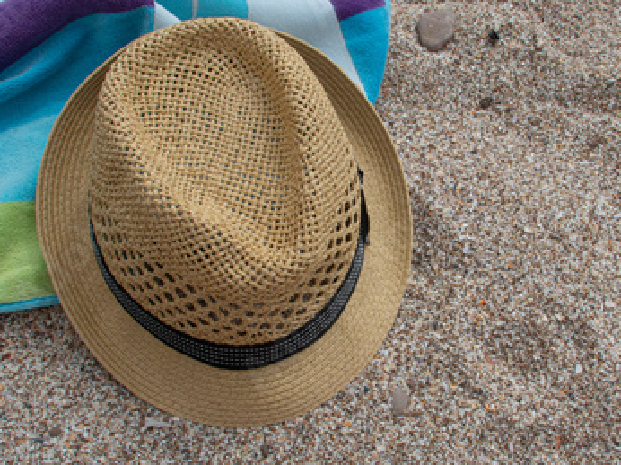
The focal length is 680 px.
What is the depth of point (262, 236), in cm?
42.4
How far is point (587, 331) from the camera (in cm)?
56.7
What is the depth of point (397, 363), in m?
0.553
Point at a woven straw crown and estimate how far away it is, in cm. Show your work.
Position in the image: (223, 184)
Opposite edges: (180, 29), (266, 342)
Span in pixels = sqrt((266 - 180)^2 + (342 - 29)^2) = 325 px
Actual span: about 20.6 cm
Depth = focal length * actual span / span in pixels = 680 * 20.6 / 325 = 43.1 cm
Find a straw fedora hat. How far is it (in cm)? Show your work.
Position in the image: (227, 223)
Opposite edges: (162, 29), (291, 417)
Span in pixels = sqrt((291 - 162)^2 + (417 - 29)^2) = 409 px
Actual span: about 26.9 cm
Depth = focal length * actual span / span in pixels = 680 * 26.9 / 409 = 44.7 cm
